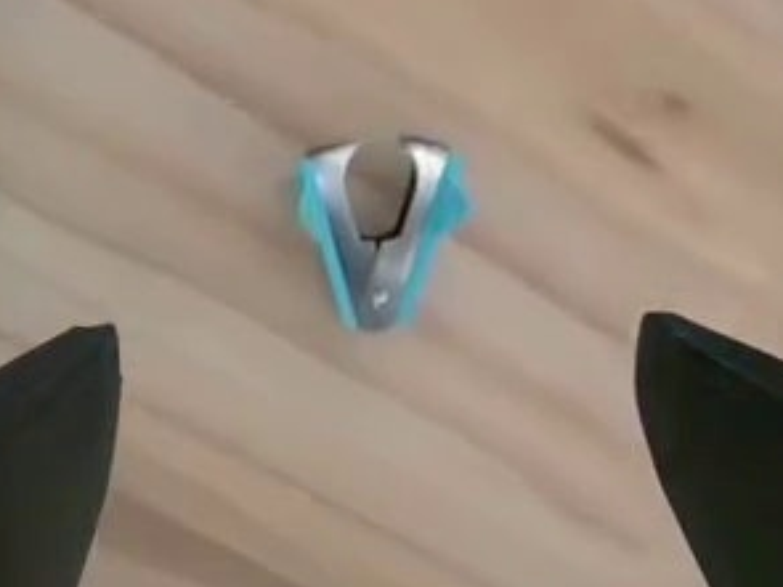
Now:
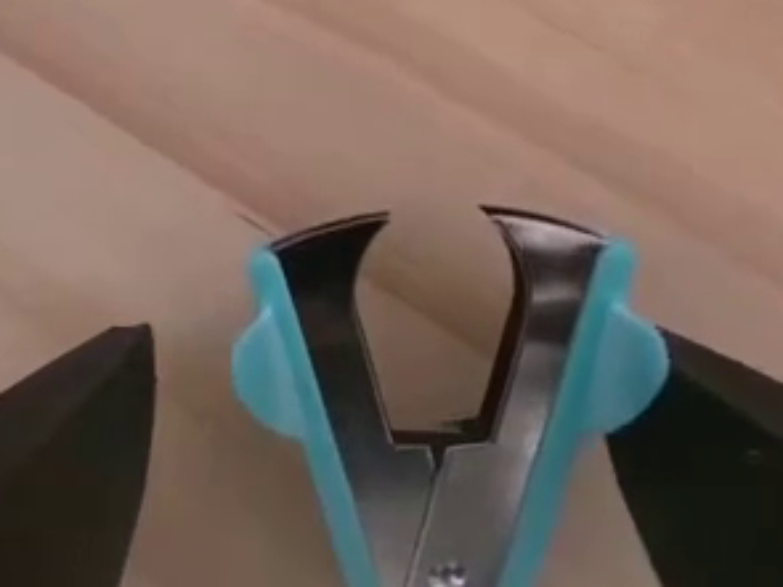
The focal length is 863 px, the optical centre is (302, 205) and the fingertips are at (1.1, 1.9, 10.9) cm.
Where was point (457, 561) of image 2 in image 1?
[384, 289]
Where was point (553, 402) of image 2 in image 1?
[426, 221]
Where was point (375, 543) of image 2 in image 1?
[354, 281]
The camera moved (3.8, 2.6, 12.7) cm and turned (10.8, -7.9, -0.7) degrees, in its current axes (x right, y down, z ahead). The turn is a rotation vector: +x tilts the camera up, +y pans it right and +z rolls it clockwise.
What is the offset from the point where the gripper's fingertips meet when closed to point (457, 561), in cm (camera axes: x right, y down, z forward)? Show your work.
In image 1: (384, 289)
Lens distortion: too large to triangulate
Estimated depth: about 10.2 cm
Right of the camera = (x - centre x) * depth / focal length = (457 - 302) * 10.2 / 863 = 1.8 cm
Down from the camera = (y - centre y) * depth / focal length = (561 - 205) * 10.2 / 863 = 4.2 cm
Offset = (right, down, depth) - fingertips = (1.8, 4.2, 10.2) - (1.1, 1.9, 10.9) = (0.7, 2.3, -0.7) cm
If I closed now, would that point be between the fingertips? no
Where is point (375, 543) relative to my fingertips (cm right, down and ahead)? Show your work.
In image 1: (354, 281)
Lens distortion: small
Corrected for the turn = (354, 281) rotated by (-10.8, 7.9, 0.7) degrees = (478, 454)
Shift in x = 478 - 375 = 103 px
Pixels from centre = 478 - 302 = 176 px
Depth = (focal length * move right - pixels from centre * move ahead) / shift = (863 * 3.8 - 176 * 12.7) / 103 = (3279.4 - 2235.2) / 103 = 1044.2 / 103 = 10.1 cm
Right of the camera = (x - centre x) * depth / focal length = (375 - 302) * 10.1 / 863 = 0.9 cm
Down from the camera = (y - centre y) * depth / focal length = (543 - 205) * 10.1 / 863 = 4.0 cm
Offset = (right, down, depth) - fingertips = (0.9, 4.0, 10.1) - (1.1, 1.9, 10.9) = (-0.2, 2.1, -0.8) cm
If I closed now, would that point be between the fingertips? maybe
